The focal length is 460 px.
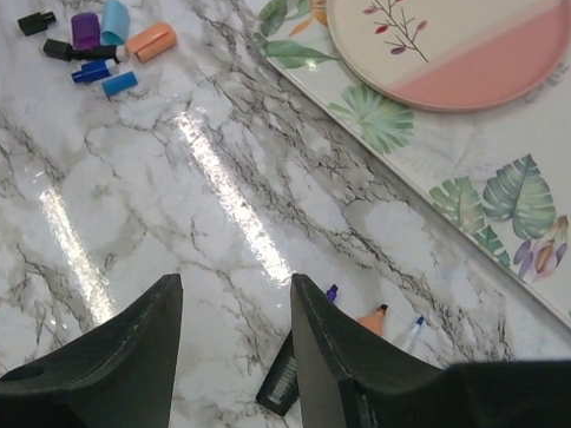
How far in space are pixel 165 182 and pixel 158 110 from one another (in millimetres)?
70

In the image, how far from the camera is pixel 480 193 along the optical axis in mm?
374

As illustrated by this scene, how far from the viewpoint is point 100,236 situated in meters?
0.365

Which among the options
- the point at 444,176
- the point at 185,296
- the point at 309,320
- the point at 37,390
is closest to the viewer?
the point at 37,390

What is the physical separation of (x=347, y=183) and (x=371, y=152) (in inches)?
1.36

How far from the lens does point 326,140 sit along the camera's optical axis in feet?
1.298

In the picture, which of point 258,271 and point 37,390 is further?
point 258,271

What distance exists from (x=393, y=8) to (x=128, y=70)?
0.808 feet

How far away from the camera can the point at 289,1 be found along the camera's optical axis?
0.432m

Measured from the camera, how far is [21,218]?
1.212 feet

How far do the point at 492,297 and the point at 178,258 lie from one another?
0.240 m

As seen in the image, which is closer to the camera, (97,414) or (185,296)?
(97,414)

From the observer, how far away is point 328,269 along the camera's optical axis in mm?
359

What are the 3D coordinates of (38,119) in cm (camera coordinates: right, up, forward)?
(-22.1, 8.5, 40.1)

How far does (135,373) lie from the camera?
8.9 centimetres

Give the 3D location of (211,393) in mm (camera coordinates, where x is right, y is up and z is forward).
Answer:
(-53, -129, 327)

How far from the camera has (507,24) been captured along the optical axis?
16.32 inches

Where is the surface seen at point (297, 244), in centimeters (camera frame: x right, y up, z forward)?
(0.9, -2.4, 36.5)

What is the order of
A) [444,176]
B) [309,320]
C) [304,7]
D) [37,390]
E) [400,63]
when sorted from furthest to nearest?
[304,7] > [400,63] > [444,176] > [309,320] > [37,390]

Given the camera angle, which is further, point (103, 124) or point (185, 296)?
point (103, 124)

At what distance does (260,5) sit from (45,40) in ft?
0.682

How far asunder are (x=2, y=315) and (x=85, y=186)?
120mm

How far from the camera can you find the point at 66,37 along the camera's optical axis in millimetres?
430
